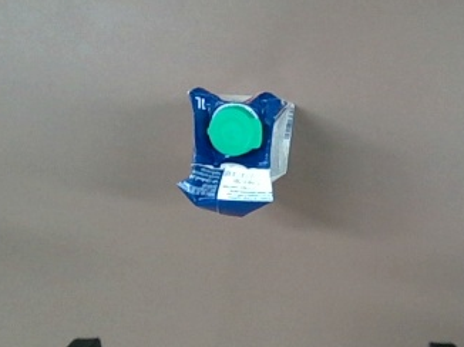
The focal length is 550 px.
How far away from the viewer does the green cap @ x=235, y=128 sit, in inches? 13.5 inches
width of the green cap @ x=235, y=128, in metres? 0.034 metres
